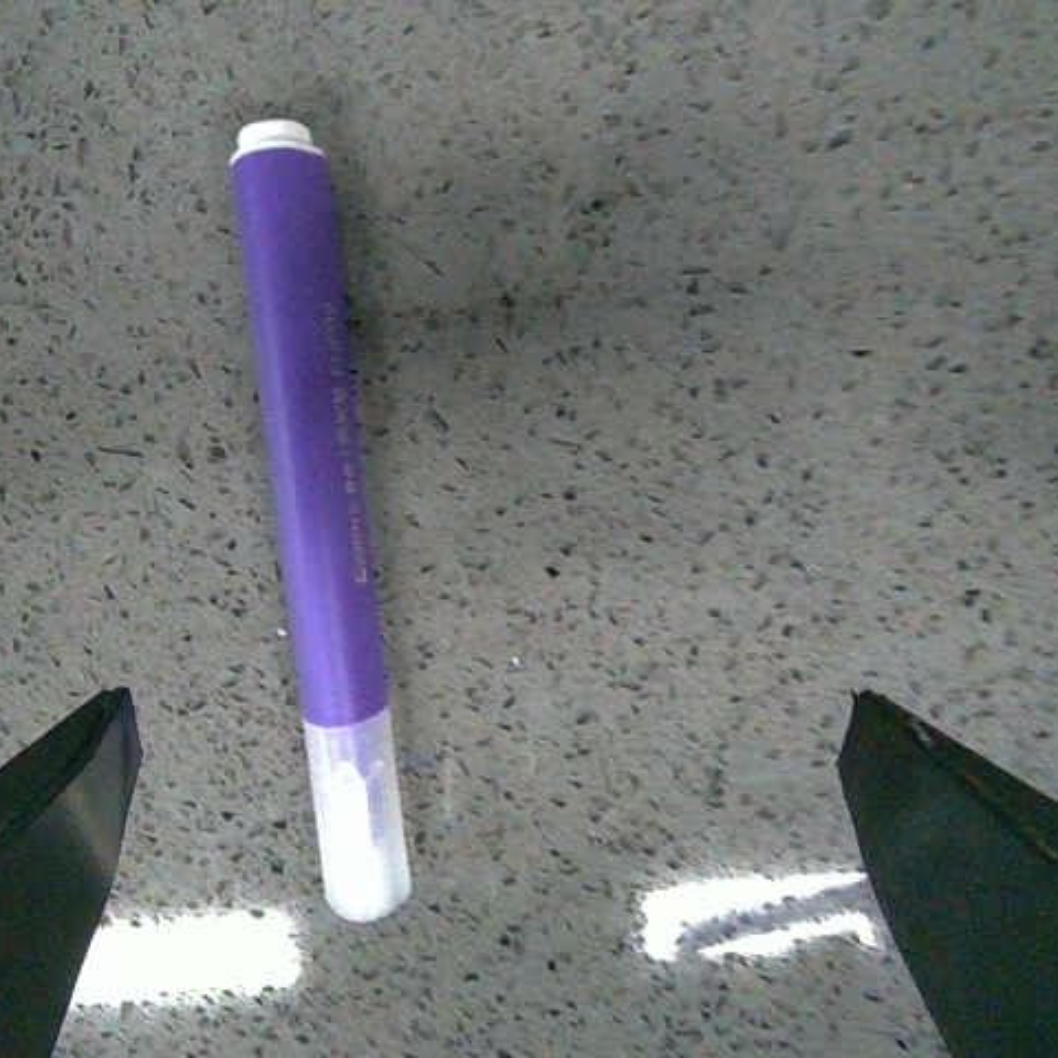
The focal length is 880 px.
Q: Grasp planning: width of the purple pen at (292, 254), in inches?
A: About 0.6 in.
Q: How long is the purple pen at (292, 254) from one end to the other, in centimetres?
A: Probably 13.3 cm.
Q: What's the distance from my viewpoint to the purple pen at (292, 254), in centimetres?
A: Depth: 13.8 cm.
